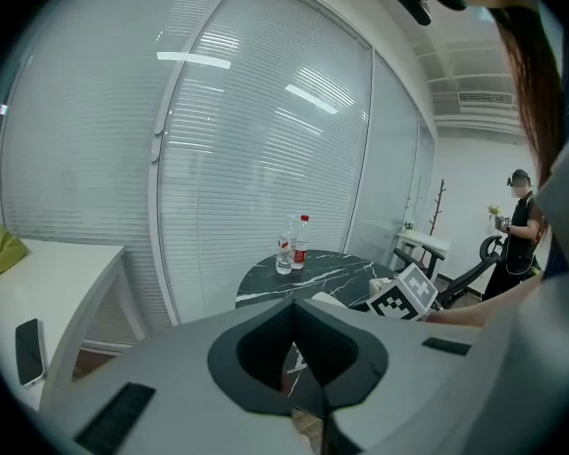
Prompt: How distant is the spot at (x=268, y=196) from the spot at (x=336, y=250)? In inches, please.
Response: Somewhere around 25.2 inches.

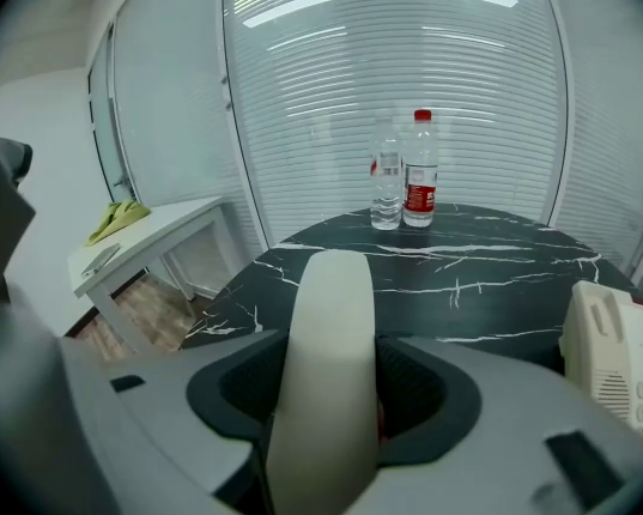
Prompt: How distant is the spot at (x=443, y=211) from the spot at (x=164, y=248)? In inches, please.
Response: Somewhere around 31.9 inches.

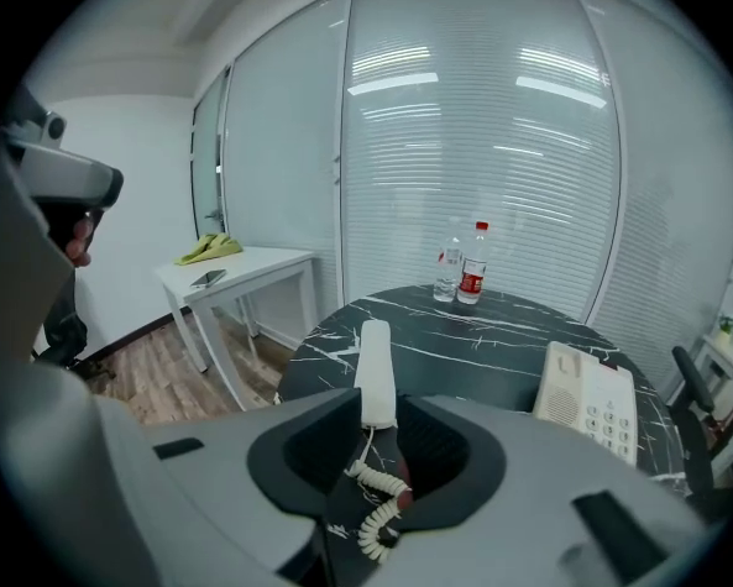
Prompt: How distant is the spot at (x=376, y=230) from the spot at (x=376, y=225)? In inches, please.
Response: Somewhere around 0.8 inches.

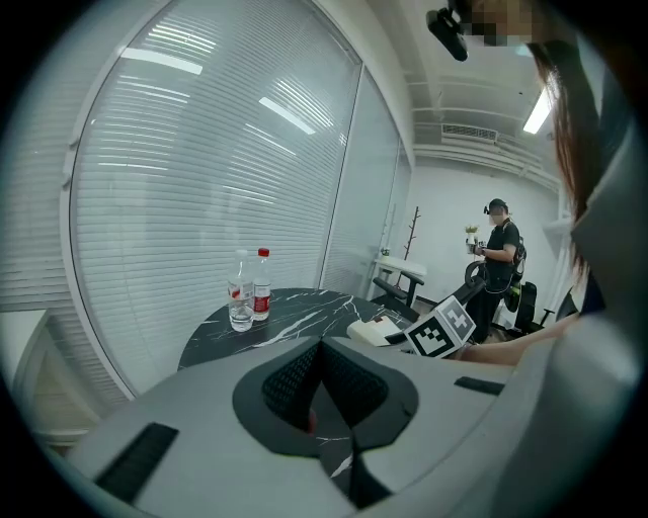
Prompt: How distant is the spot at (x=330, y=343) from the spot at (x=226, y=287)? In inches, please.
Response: Somewhere around 23.0 inches.

